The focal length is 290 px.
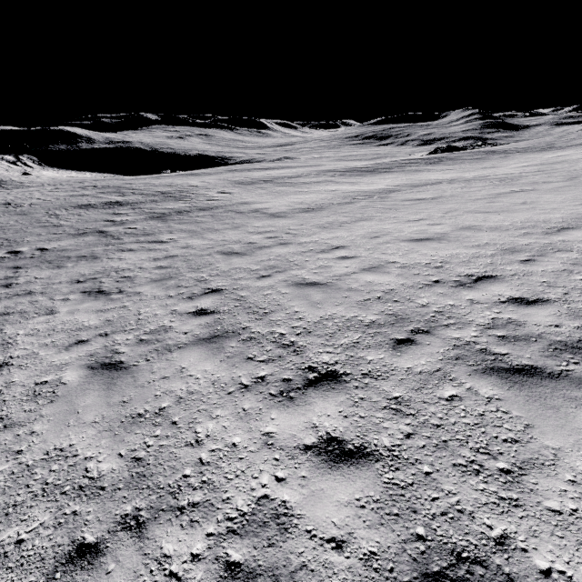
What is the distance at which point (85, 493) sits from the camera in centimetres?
288

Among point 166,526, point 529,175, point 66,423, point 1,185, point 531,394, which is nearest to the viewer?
point 166,526

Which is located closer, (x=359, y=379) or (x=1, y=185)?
(x=359, y=379)

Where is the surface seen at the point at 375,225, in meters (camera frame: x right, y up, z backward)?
(3.17, 2.45, -10.95)

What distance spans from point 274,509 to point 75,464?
233cm

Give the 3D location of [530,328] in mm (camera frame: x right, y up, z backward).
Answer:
(3397, -535, -4125)

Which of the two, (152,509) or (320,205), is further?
(320,205)

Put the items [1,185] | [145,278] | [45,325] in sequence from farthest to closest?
[1,185]
[145,278]
[45,325]

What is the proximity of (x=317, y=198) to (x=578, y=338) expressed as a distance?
16.7 metres

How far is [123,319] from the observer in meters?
6.29

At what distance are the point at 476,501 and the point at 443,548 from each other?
483 mm

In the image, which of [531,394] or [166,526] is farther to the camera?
[531,394]

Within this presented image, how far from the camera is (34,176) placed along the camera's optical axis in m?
69.1

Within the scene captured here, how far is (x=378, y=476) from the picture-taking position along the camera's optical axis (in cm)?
260

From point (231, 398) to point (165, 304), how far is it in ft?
12.7

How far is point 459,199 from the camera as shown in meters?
13.5

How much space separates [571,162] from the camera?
72.6 ft

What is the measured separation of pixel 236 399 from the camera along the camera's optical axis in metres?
3.73

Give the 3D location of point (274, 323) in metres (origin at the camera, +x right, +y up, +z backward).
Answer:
(-0.31, -0.59, -5.32)

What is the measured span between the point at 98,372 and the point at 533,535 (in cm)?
545

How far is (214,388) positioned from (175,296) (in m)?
3.85

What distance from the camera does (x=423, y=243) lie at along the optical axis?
8.23 metres

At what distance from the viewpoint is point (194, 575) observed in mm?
2156
